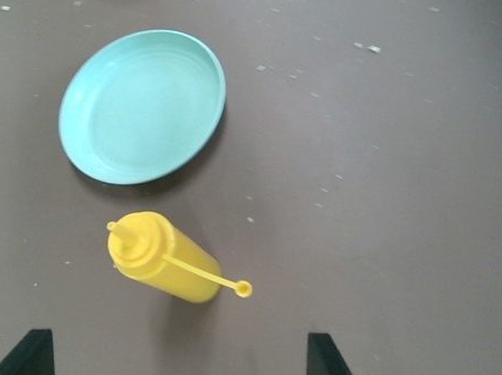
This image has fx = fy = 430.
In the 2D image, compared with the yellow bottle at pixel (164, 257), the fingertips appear lower.
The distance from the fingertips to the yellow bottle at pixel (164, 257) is 0.125 metres.
